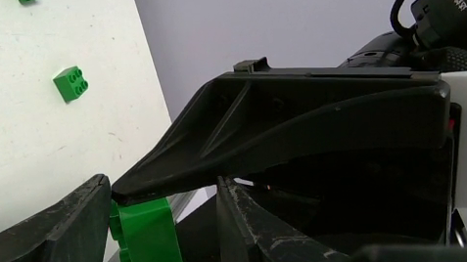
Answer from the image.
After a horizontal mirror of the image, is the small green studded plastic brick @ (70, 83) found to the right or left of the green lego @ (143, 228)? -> right
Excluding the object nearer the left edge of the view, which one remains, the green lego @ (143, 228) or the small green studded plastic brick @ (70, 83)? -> the green lego
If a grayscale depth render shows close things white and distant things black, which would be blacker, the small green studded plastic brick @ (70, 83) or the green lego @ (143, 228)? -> the small green studded plastic brick
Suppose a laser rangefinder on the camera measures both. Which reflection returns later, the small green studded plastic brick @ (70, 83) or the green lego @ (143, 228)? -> the small green studded plastic brick
